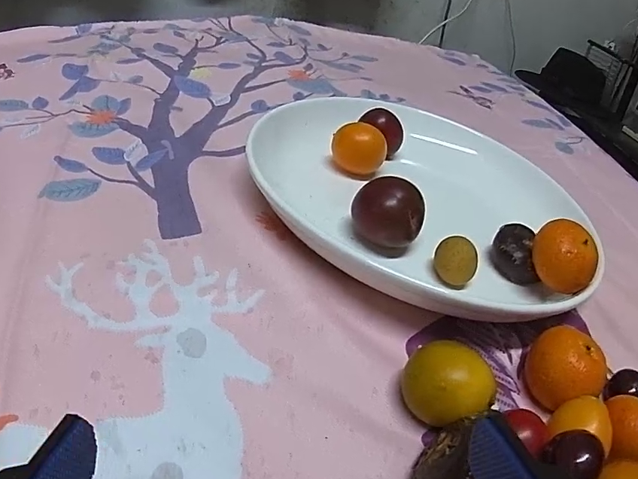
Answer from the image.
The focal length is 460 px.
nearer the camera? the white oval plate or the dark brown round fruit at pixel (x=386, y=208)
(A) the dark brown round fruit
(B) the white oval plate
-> A
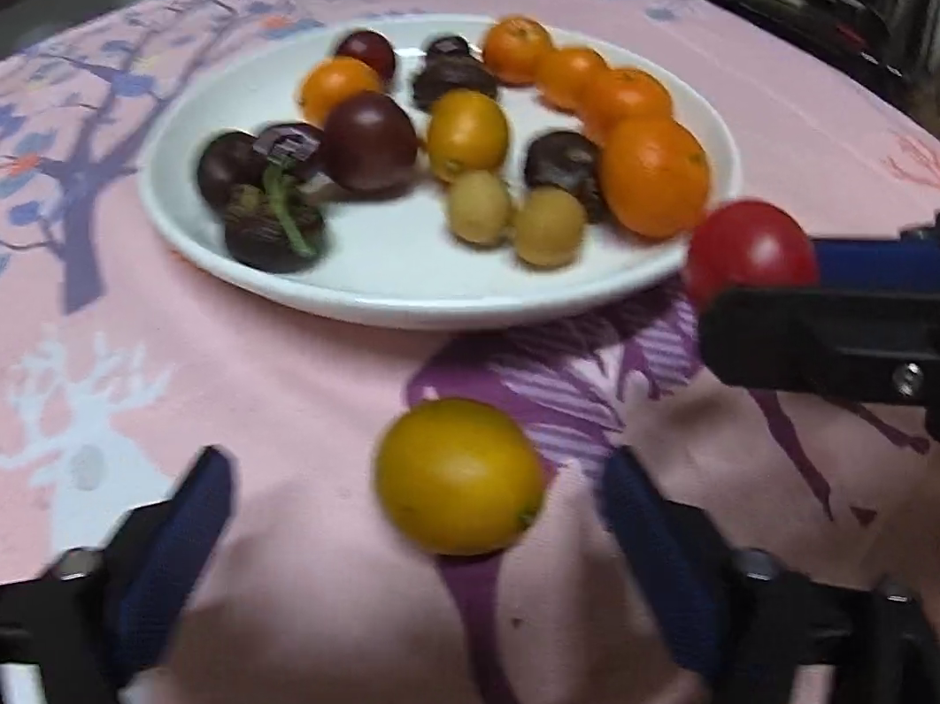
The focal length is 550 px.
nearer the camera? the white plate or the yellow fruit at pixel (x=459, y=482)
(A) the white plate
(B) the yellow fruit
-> B
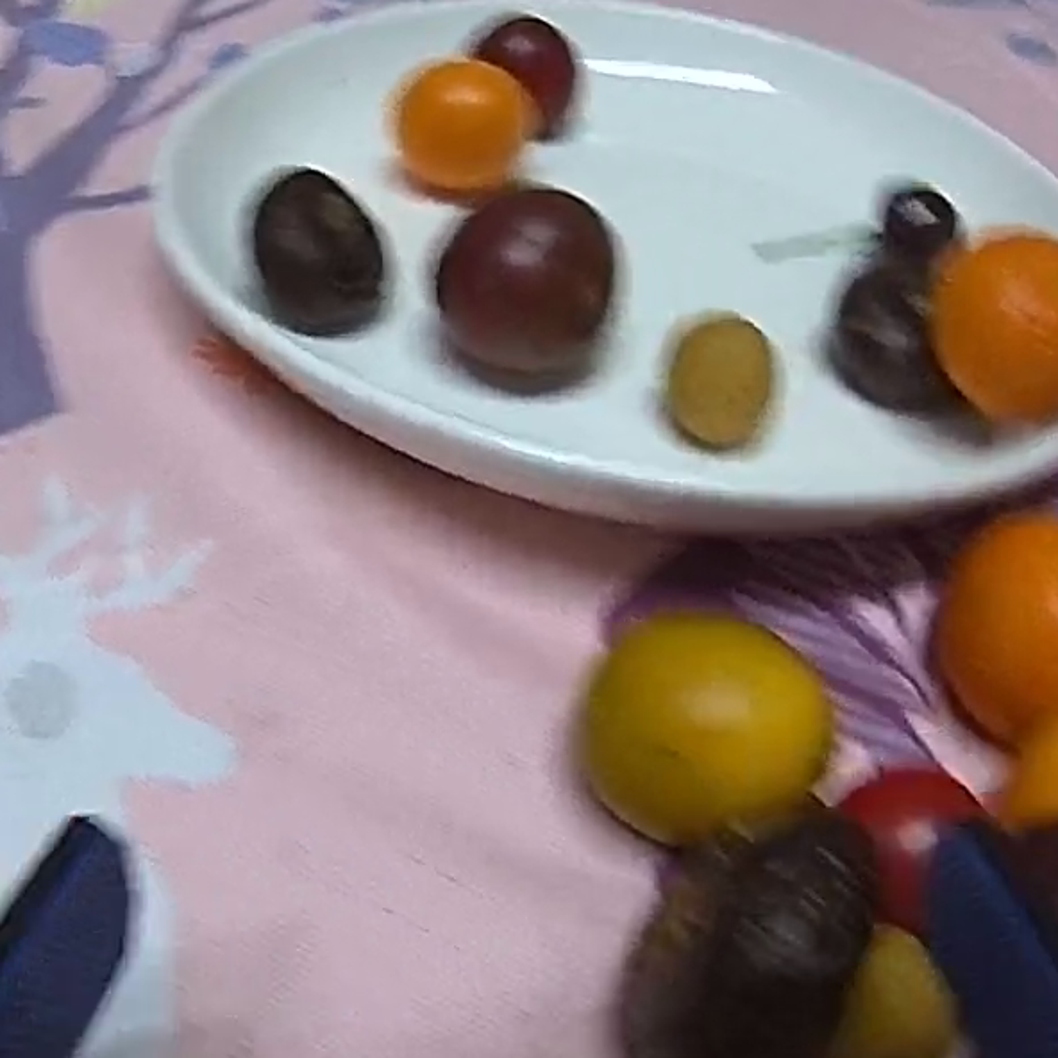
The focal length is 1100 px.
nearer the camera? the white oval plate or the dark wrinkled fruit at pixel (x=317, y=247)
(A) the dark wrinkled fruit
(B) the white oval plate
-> A
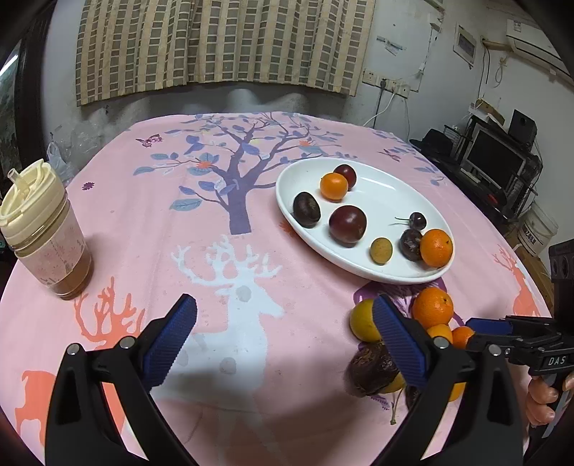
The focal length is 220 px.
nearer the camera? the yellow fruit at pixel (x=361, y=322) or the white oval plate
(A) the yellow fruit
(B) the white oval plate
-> A
